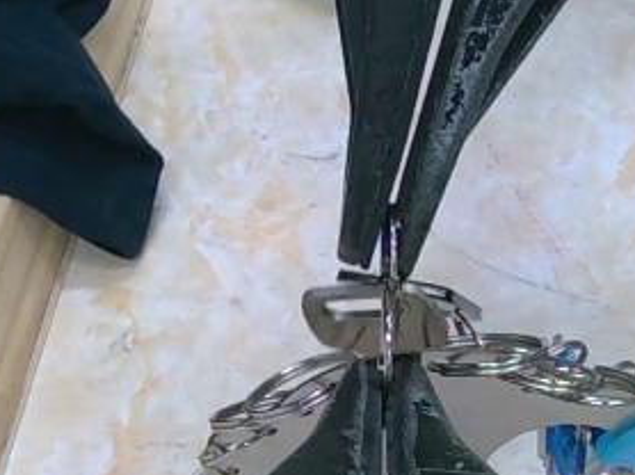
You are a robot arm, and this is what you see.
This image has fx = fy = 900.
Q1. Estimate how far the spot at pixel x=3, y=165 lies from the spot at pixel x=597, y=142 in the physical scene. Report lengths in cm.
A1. approximately 25.6cm

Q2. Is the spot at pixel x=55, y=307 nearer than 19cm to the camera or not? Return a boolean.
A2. false

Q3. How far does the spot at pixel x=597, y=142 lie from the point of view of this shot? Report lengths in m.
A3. approximately 0.387m

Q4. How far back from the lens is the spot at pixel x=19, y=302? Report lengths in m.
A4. approximately 0.386m

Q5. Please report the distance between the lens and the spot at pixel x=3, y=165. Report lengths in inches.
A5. approximately 15.3in

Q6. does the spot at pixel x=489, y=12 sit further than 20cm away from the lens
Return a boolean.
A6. false

